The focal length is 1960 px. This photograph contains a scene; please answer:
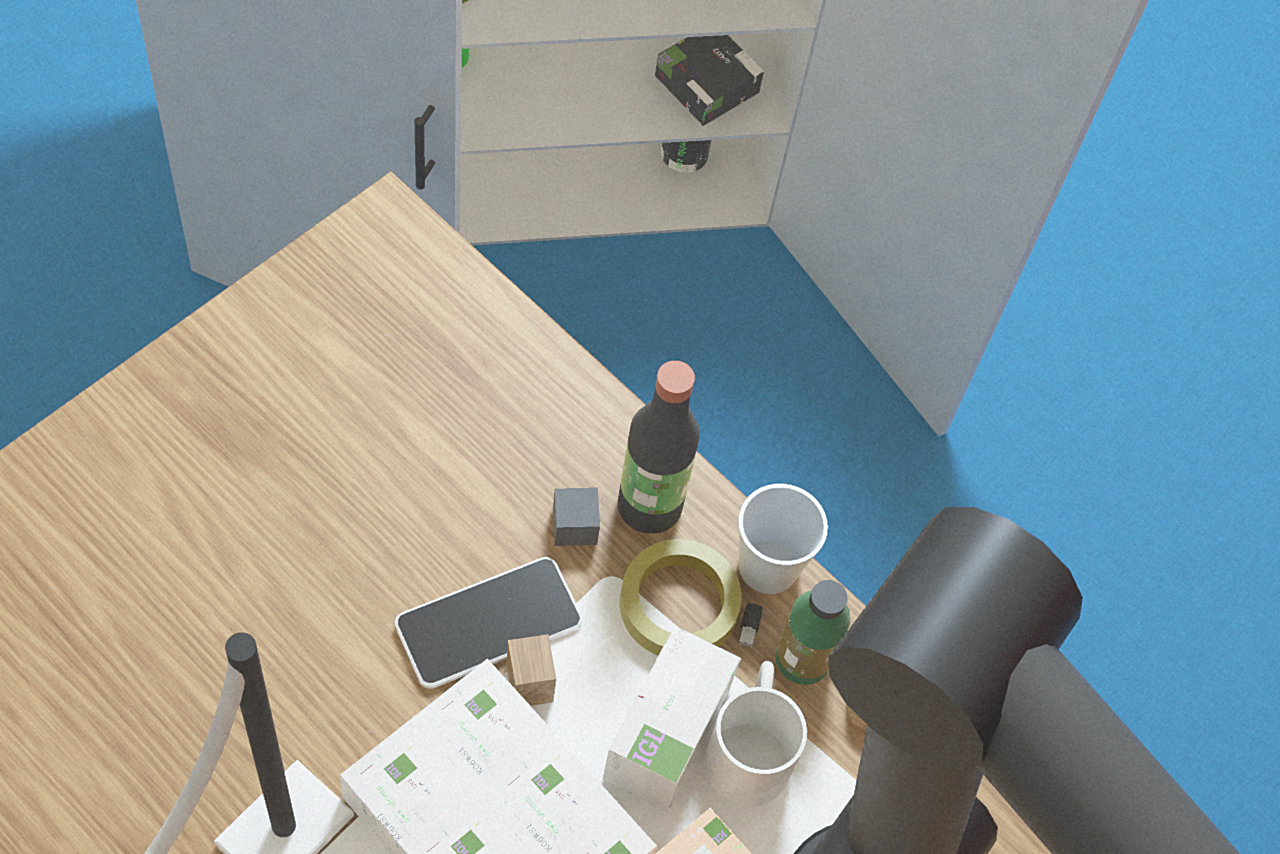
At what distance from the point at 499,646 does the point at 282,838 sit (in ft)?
0.802

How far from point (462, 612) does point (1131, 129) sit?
1.694m

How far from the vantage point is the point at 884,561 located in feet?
8.542

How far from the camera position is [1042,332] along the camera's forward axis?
2.801 m

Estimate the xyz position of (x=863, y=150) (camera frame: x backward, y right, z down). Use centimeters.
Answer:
(-251.1, 28.7, -35.5)

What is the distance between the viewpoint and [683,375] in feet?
5.191

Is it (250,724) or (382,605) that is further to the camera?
(382,605)

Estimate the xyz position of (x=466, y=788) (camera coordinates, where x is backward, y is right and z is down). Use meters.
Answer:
(-1.575, -0.140, 0.291)

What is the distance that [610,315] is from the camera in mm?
2752

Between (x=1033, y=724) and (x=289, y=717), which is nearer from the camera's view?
(x=1033, y=724)

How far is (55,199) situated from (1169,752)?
1696mm

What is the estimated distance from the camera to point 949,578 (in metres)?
1.131

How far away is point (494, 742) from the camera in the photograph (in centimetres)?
159.6

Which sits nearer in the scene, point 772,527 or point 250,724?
point 250,724

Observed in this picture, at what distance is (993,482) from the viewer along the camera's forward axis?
267.6cm

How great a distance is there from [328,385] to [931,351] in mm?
1044

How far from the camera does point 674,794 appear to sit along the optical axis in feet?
5.296
